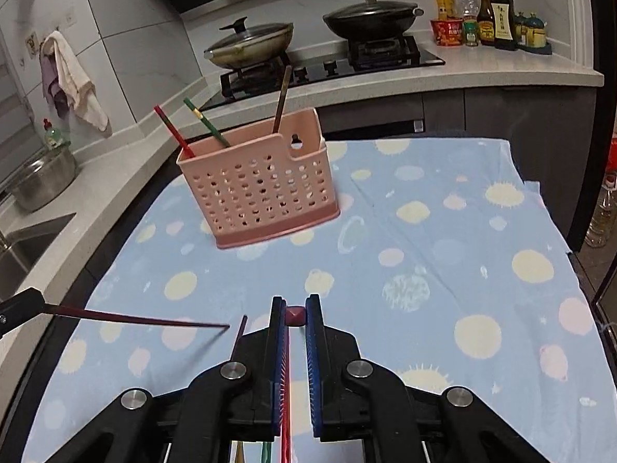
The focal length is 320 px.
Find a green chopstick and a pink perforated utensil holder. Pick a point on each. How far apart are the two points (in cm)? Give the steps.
Green chopstick: at (204, 118), depth ~ 40.5 cm
Pink perforated utensil holder: at (267, 187), depth ~ 40.7 cm
Offset across the image ~ 12.9 cm
Depth offset = 40.7 - 40.5 = 0.2 cm
Total distance = sqrt(offset across the image**2 + depth offset**2) = sqrt(12.9**2 + 0.2**2) = 12.9 cm
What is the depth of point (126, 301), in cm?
41.9
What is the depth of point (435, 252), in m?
0.354
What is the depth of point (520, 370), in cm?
21.7
